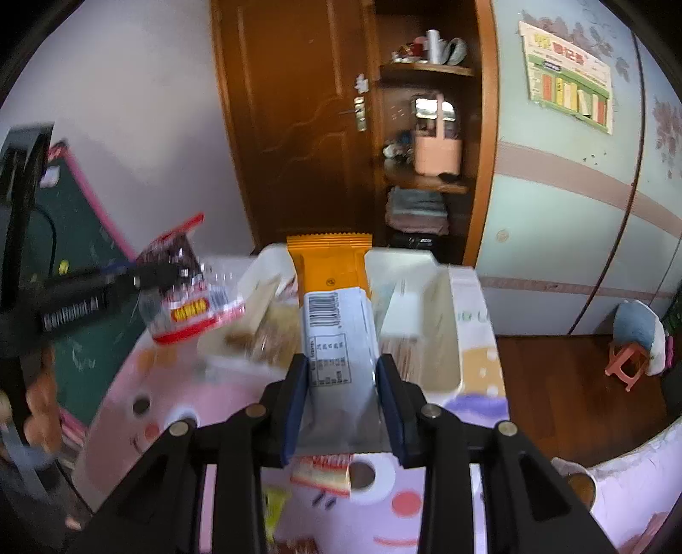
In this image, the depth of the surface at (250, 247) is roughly 1.729 metres.
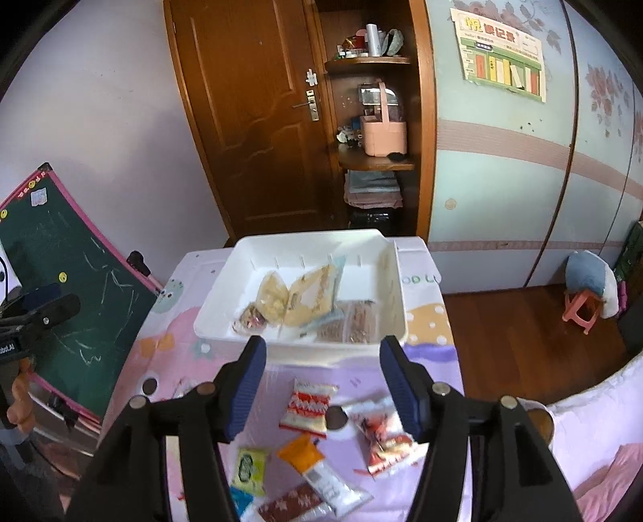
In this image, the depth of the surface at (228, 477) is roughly 0.240 metres.
